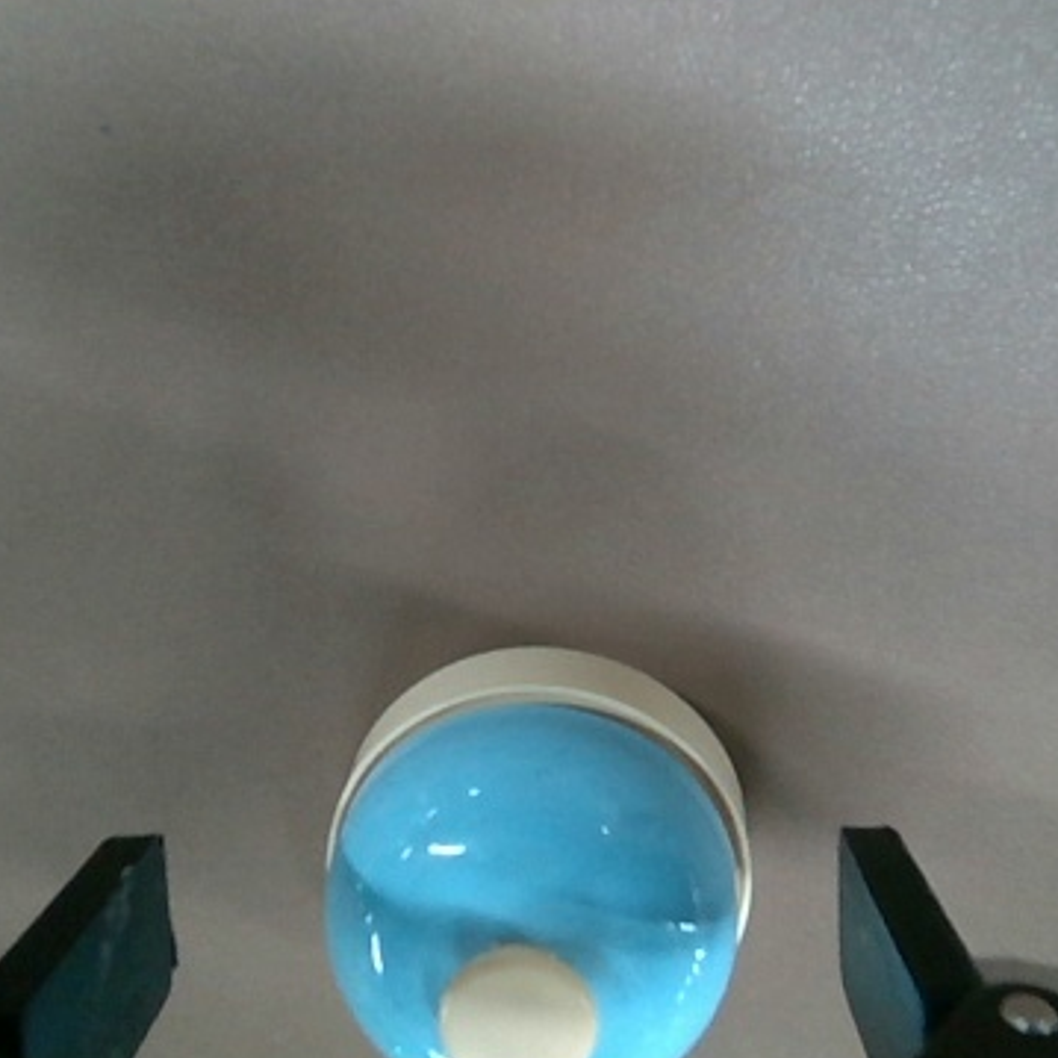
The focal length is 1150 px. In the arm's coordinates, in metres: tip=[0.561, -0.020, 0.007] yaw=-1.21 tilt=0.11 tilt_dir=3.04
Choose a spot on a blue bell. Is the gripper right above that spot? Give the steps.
Blue bell: at (537, 873)
Spot straight below the gripper: (503, 853)
Offset right in the picture: about 0.007 m
Offset up in the picture: about 0.009 m
Picture right, in the arm's axes = (cos(yaw), sin(yaw)) = (cos(-1.21), sin(-1.21)) = (0.353, -0.936)
Picture up, in the arm's axes = (-sin(yaw), cos(yaw)) = (0.936, 0.353)
Move = offset right * picture right + offset up * picture up = 0.007 * (0.353, -0.936) + 0.009 * (0.936, 0.353) = (0.011, -0.003) m
New position = tip + move = (0.561, -0.020) + (0.011, -0.003) = (0.572, -0.023) m
Length of the move = sqrt(0.011^2 + (-0.003)^2) = 0.011 m
Lined up (within 0.02 m)? 0.011 < 0.02, so yes
